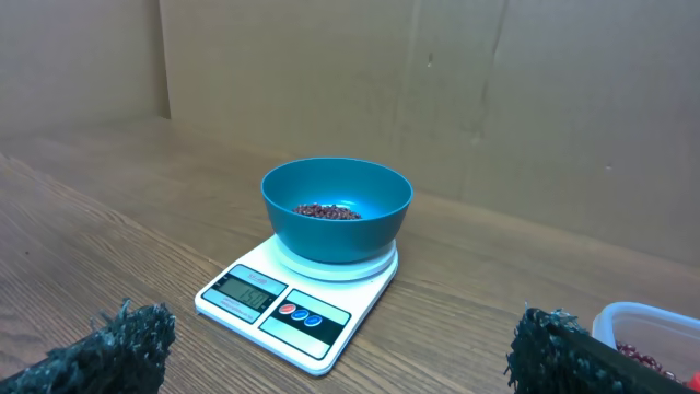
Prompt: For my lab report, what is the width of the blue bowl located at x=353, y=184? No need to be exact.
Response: Approx. 14 cm.

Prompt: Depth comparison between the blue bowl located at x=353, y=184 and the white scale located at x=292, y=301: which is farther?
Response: The blue bowl.

